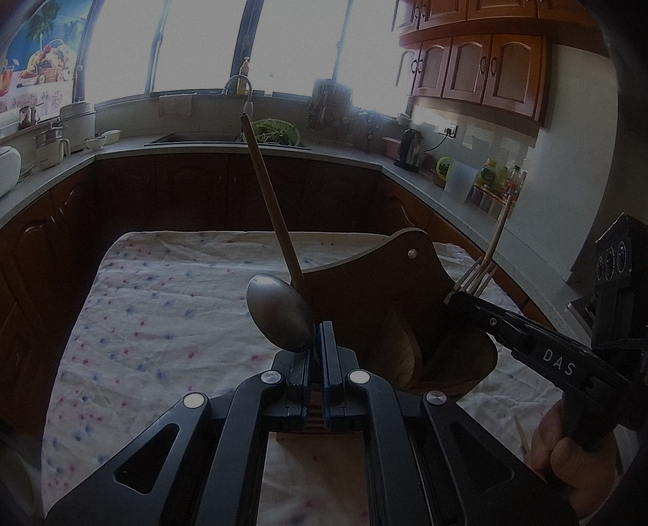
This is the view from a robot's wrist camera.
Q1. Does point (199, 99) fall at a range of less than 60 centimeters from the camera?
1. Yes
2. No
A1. 2

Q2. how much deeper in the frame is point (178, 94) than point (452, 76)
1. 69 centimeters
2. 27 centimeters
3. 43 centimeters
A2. 2

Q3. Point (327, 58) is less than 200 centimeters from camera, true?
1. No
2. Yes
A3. 2

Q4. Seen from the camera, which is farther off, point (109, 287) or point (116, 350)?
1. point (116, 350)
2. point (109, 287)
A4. 2

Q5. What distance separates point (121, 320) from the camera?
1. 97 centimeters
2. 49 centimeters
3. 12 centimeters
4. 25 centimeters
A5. 4

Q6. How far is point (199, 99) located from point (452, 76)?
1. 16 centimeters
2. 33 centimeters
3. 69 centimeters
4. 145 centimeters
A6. 4

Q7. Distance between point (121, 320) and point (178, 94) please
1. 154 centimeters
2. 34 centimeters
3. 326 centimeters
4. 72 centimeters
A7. 1

